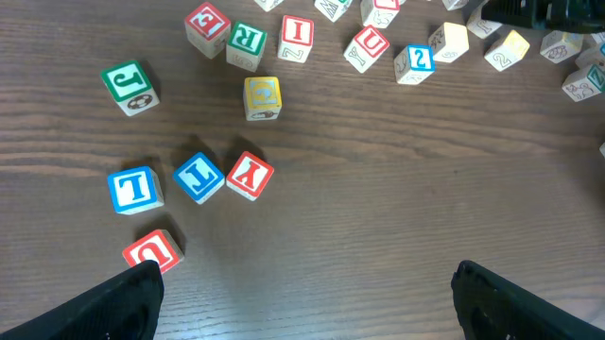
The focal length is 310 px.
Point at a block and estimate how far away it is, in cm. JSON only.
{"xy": [127, 81], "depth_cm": 24.7}
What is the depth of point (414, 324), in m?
0.30
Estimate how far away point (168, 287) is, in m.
0.25
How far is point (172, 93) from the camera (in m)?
0.28
